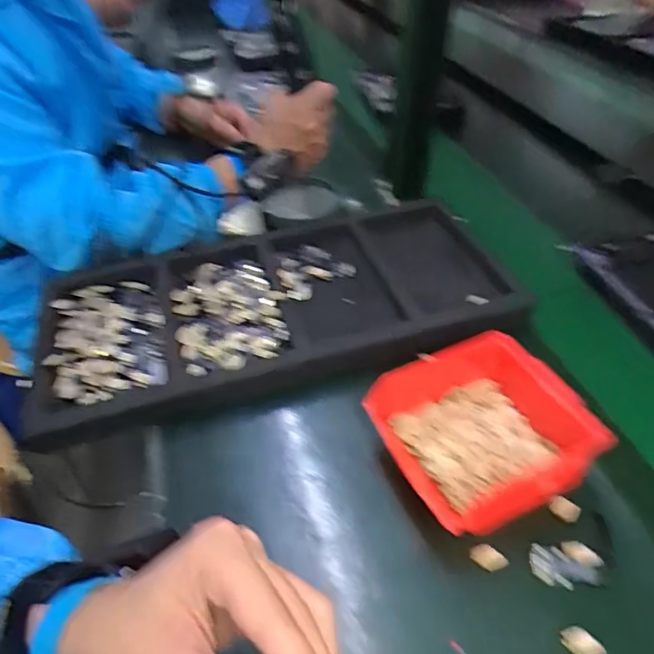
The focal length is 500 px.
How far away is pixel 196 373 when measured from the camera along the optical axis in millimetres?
467

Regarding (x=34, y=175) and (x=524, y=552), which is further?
(x=34, y=175)

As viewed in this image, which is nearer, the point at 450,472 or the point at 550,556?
the point at 550,556

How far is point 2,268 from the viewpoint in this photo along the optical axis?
0.702 metres

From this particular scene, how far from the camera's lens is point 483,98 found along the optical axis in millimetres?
1102

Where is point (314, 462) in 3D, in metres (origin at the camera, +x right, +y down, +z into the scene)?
(-0.011, 0.119, 0.444)

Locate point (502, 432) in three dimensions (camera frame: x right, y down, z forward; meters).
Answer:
(0.147, 0.089, 0.422)

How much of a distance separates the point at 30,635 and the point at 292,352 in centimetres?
28.3

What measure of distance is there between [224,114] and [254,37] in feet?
1.644

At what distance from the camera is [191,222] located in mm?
603

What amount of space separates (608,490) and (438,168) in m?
0.624

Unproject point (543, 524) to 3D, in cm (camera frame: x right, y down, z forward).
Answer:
(15.9, 14.5, 37.0)

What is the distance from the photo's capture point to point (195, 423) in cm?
45.6

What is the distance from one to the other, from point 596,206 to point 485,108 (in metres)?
0.489

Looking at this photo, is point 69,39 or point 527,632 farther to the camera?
point 69,39

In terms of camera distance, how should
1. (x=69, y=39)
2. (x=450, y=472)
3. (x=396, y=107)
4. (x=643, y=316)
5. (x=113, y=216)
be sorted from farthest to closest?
(x=396, y=107) > (x=69, y=39) > (x=113, y=216) > (x=643, y=316) > (x=450, y=472)

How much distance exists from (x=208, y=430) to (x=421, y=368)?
0.657 feet

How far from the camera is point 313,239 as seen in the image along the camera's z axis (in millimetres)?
619

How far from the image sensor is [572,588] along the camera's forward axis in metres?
0.341

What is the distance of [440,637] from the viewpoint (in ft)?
1.091

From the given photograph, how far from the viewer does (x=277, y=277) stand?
57.6 centimetres

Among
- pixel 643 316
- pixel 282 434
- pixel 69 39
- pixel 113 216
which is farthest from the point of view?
pixel 69 39

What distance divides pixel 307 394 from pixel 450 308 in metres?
0.168
